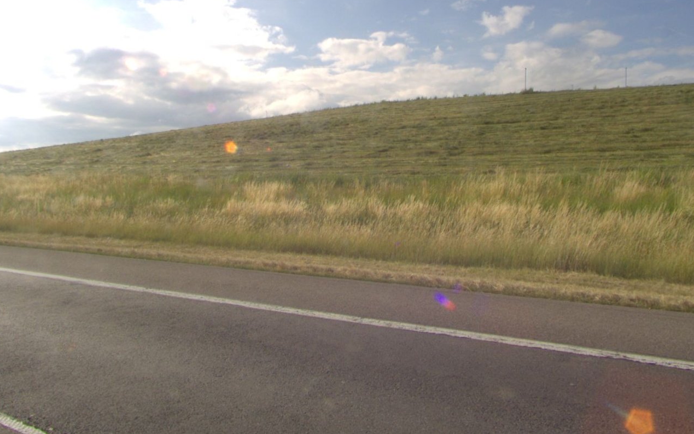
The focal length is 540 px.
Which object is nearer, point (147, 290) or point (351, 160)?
point (147, 290)

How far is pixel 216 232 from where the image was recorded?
641 inches

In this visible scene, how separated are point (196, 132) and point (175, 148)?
1654 cm

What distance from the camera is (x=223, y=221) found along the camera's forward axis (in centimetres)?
1893

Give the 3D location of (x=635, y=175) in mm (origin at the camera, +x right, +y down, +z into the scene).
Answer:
(11928, -1678, 22625)

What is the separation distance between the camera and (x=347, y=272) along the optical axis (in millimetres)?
10802

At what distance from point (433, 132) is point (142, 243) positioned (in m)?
35.7

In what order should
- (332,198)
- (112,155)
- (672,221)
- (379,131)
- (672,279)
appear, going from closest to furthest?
(672,279)
(672,221)
(332,198)
(379,131)
(112,155)

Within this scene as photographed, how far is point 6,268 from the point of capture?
35.5ft

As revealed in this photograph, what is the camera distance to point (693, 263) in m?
10.6

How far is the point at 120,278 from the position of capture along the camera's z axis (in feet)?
32.0

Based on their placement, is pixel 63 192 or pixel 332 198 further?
pixel 63 192

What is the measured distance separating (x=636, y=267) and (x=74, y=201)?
96.5ft

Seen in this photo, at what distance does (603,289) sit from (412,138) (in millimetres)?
37885

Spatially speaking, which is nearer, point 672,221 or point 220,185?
point 672,221

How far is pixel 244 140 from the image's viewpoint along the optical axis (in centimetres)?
6180

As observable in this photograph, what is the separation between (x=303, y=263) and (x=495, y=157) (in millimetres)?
23640

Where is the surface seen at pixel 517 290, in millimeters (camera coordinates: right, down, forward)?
(2717, 1119, 8744)

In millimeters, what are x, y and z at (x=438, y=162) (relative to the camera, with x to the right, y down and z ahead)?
(5714, -3312, 33883)

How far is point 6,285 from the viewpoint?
8.76m

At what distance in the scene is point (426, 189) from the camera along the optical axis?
83.7 ft

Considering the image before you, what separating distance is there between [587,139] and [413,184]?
51.8 ft

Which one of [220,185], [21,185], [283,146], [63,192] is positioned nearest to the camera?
[220,185]
